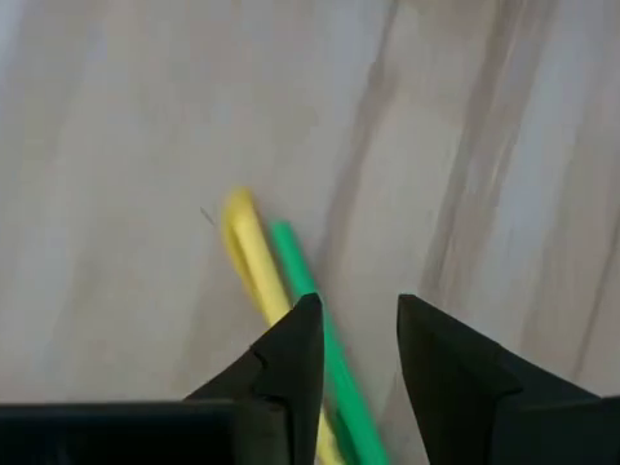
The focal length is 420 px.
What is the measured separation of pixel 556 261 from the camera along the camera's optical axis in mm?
172

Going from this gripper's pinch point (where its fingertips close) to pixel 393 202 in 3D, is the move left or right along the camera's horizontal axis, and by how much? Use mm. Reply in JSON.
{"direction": "right", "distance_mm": 24}

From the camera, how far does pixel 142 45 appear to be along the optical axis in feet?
0.678

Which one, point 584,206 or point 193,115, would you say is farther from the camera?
point 193,115

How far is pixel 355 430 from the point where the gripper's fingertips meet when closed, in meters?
0.085

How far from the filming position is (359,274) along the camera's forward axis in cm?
18.1

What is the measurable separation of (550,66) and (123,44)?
201 millimetres

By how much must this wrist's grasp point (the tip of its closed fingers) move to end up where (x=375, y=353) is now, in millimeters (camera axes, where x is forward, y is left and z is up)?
(68, -16, -31)

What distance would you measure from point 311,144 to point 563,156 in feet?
0.357

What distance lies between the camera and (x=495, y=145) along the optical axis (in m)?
0.180

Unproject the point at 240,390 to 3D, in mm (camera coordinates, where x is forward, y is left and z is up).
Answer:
(61, 10, -23)

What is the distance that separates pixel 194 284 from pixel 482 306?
0.413ft

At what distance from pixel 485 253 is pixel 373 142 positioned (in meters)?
0.068

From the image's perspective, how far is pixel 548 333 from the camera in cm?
16.9

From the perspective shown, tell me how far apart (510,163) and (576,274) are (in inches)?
2.11

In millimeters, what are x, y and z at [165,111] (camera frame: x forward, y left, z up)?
(201, 69, 58)

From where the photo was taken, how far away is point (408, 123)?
186 millimetres

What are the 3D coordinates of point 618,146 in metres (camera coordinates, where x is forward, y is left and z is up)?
(0.173, -0.131, 0.036)

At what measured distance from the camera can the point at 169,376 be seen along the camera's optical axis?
0.612 ft

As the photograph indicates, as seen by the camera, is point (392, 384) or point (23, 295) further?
point (23, 295)

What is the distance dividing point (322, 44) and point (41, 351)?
19.4 cm

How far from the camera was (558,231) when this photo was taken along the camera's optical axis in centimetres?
17.3

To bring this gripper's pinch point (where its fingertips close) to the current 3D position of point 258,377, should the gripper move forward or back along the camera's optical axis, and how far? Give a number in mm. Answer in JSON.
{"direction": "back", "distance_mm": 45}

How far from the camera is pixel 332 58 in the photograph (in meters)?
0.194
